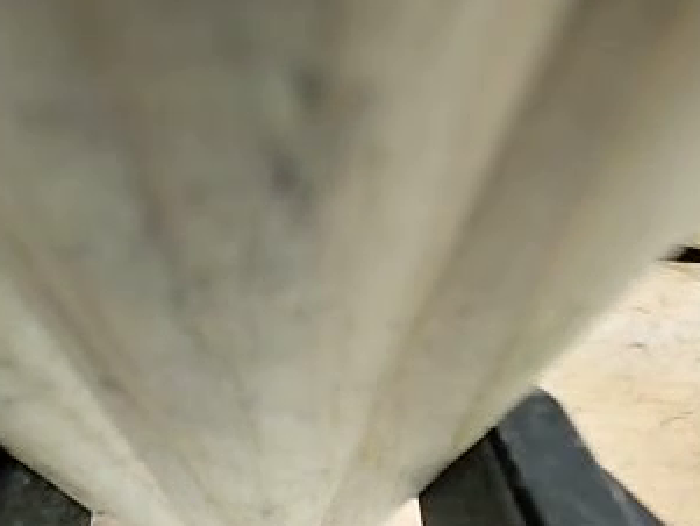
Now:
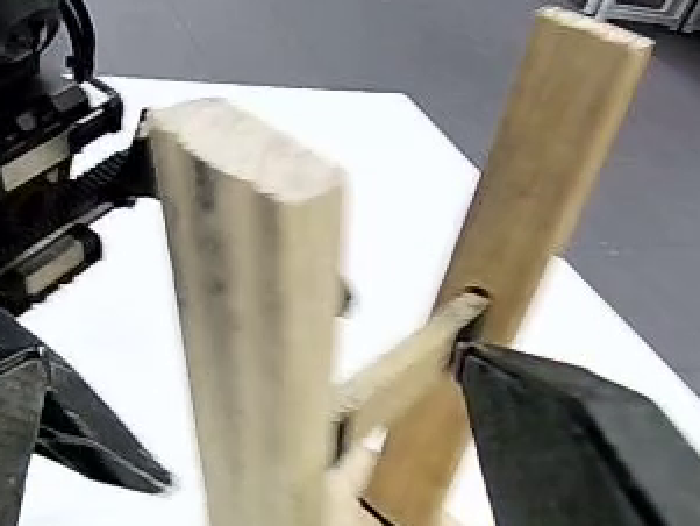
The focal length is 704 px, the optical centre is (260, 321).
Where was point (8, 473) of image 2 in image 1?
on the gripper
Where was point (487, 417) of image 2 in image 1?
on the gripper
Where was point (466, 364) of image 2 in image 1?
on the gripper
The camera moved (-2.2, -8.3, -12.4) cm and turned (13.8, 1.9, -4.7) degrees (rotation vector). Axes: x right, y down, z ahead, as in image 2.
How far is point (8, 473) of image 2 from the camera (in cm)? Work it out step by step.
Same point in image 1: it moves with the camera, so can't triangulate
Depth ≈ 9.0 cm
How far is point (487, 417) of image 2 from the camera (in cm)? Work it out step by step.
Same point in image 1: it moves with the camera, so can't triangulate
Depth ≈ 9.6 cm
